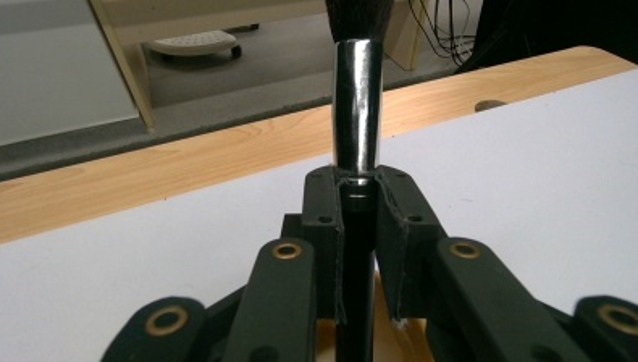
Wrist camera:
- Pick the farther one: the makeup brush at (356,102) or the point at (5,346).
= point at (5,346)
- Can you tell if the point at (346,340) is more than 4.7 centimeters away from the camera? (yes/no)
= yes
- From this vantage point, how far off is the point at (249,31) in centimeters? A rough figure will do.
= 194
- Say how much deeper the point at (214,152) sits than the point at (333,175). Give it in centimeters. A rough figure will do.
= 25
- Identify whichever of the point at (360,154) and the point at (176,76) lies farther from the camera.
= point at (176,76)
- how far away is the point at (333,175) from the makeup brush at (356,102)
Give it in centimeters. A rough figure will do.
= 2
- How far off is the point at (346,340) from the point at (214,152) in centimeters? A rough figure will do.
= 28
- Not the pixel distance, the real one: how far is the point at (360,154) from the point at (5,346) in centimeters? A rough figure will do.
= 24
